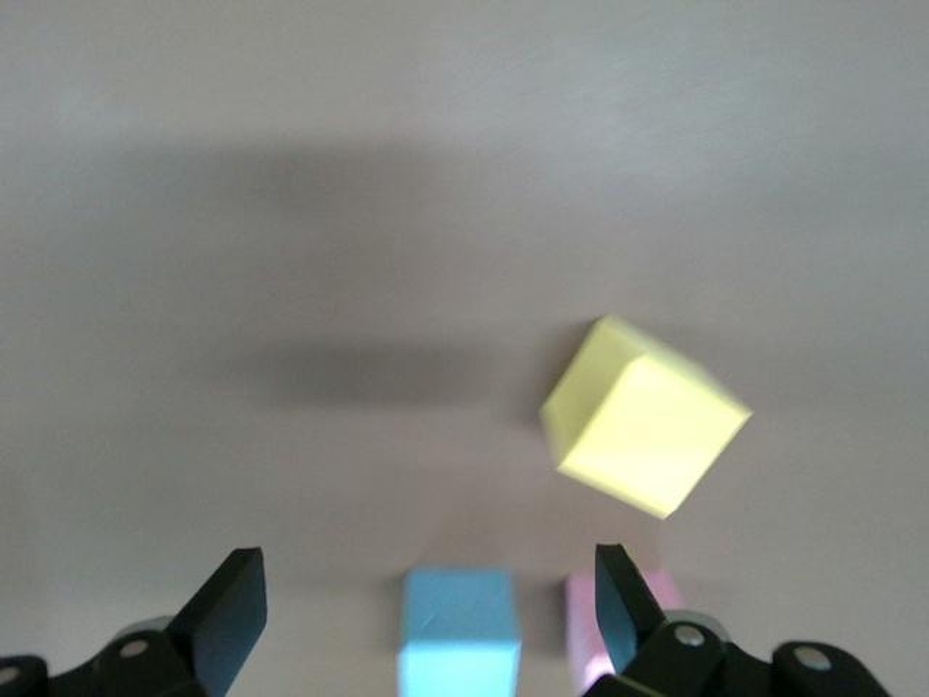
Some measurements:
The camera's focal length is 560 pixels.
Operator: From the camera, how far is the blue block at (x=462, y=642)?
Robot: 30.1 cm
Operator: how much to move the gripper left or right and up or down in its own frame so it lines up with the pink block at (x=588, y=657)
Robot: 7.7 cm right; 12.0 cm down
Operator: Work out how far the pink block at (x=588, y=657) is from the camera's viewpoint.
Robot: 30.0 cm
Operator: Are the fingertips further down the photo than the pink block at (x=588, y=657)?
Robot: no
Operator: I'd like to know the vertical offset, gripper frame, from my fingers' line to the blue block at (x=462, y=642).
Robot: 11.3 cm down
